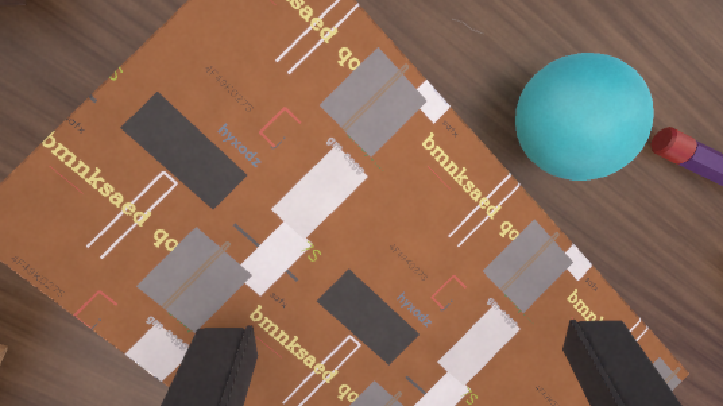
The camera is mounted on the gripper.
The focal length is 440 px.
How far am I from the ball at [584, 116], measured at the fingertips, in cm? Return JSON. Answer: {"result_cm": 7.7}
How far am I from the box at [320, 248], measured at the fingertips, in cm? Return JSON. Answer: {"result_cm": 3.5}
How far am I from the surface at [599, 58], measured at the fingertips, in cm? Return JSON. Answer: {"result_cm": 9.5}
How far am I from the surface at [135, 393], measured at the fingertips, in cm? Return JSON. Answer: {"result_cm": 10.1}
